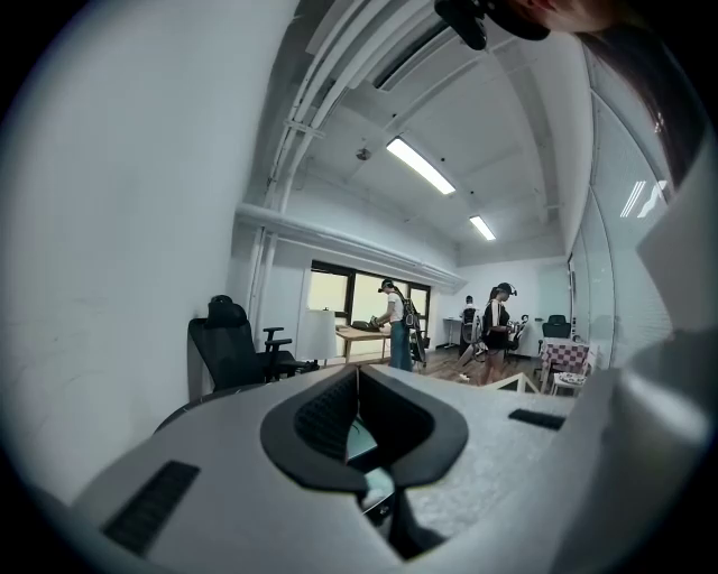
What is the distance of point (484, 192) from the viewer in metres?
2.59

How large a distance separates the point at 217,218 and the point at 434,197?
3.48 m

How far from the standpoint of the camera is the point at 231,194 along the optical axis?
120.3 cm

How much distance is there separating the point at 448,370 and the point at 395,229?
2.99 m

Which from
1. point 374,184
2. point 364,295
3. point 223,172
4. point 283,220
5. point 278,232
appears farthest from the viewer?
point 364,295

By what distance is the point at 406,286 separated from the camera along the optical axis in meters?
4.06

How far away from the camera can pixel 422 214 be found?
142.07 inches

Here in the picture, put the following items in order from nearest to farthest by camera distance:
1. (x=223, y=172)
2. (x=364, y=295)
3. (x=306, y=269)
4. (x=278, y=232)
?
(x=223, y=172) → (x=278, y=232) → (x=306, y=269) → (x=364, y=295)

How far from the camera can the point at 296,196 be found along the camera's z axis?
224.2cm

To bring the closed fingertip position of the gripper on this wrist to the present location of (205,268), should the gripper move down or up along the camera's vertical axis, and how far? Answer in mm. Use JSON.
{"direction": "up", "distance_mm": 182}

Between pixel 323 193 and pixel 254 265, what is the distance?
155.3 centimetres

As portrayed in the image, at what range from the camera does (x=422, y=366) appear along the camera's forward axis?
3.01m

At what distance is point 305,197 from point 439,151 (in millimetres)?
2140

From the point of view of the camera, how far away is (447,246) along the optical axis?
4.62 meters

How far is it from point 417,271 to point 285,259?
2820 millimetres

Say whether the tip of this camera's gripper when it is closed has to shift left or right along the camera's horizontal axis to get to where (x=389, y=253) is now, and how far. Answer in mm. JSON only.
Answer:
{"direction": "right", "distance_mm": 537}

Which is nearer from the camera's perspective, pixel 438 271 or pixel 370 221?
pixel 370 221

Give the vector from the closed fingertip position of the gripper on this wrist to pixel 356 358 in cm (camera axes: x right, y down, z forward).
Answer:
(-4.7, 134.6, 299.5)

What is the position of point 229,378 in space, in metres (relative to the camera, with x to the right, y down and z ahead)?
(-0.839, 0.606, 0.864)

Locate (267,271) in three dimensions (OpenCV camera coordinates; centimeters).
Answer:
(-115.6, -17.7, 200.3)

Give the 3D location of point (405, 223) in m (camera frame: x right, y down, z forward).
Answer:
(1.057, -1.392, 3.580)

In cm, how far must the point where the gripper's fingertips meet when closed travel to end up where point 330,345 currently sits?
53.2

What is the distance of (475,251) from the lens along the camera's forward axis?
4.44 metres

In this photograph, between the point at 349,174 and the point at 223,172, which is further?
the point at 349,174

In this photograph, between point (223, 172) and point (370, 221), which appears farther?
point (370, 221)

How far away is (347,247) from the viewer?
2.53 metres

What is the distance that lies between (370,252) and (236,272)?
199.4cm
